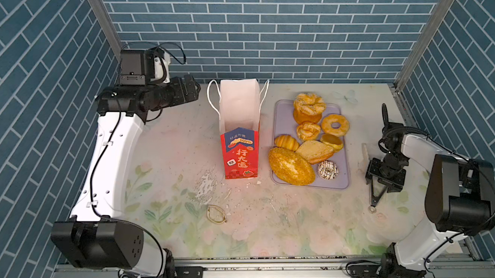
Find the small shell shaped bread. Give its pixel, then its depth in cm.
(306, 130), 103.5 cm
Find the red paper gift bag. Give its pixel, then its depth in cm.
(239, 97), 94.4 cm
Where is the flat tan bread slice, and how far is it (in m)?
(314, 151), 0.966 m
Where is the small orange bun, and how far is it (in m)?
(332, 140), 1.005 m
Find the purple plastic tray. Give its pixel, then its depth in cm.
(284, 122), 111.6 cm
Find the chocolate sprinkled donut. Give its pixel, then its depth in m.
(327, 169), 0.949 m
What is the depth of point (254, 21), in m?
1.042
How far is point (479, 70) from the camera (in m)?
0.834
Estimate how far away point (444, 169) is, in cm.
50.3
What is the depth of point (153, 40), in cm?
111.0
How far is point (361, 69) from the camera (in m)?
1.227
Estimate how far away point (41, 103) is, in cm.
73.2
